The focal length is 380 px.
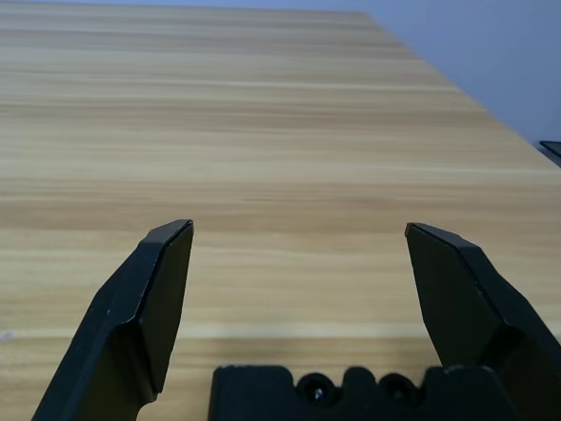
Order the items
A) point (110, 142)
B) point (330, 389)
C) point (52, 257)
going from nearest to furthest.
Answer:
point (330, 389)
point (52, 257)
point (110, 142)

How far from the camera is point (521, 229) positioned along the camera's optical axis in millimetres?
278

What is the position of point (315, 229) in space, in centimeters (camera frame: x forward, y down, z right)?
(25.5, 1.3, 2.4)

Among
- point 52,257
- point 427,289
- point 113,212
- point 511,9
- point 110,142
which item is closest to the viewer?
point 427,289

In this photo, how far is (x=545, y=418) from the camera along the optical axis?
70 millimetres

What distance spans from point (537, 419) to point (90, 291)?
0.662 feet

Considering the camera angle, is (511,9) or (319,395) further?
(511,9)

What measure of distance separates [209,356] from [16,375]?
3.32 inches

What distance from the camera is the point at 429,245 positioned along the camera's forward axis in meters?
0.12

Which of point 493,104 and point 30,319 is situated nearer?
point 30,319

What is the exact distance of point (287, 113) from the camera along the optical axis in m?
0.39

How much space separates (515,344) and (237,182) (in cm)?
24.2

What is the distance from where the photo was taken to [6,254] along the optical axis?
0.23 m

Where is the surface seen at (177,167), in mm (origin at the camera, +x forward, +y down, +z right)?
(317, -37, -87)

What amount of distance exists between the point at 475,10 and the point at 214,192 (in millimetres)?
669

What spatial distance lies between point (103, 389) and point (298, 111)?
36.1 centimetres

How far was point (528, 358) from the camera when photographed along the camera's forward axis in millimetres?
74

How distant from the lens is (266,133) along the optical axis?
0.37 meters

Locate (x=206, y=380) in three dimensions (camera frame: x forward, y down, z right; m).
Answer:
(0.167, 0.077, -0.033)

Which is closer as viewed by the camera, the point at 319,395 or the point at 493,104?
the point at 319,395

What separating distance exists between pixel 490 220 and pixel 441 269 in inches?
8.26

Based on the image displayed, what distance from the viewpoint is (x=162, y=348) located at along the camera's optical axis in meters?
0.09

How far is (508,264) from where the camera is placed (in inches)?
9.85
